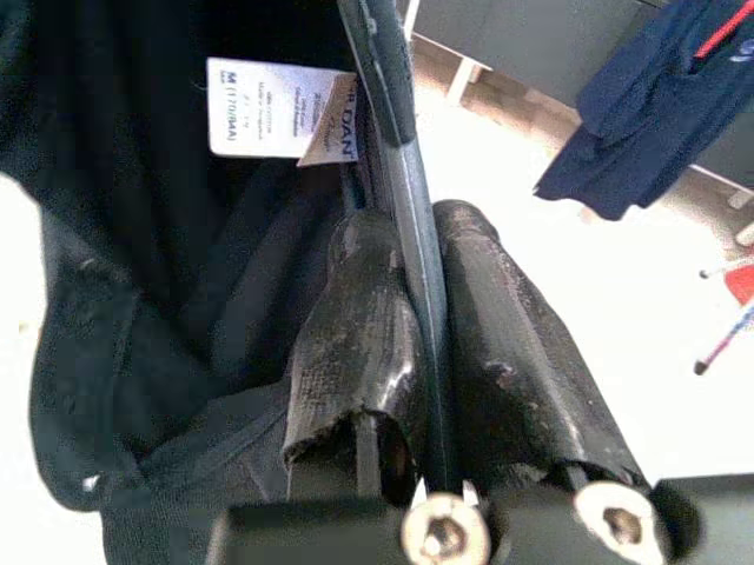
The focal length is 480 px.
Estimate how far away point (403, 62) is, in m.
0.063
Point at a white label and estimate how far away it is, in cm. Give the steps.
Pixel: (277, 113)
Edges: (207, 107), (352, 120)
Apparent span = sqrt((352 - 207)^2 + (120 - 107)^2) = 146 px
Actual span: about 3.4 cm
Depth = focal length * actual span / apparent span = 480 * 3.4 / 146 = 11.2 cm
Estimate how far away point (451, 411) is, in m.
0.062
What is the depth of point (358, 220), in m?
0.084
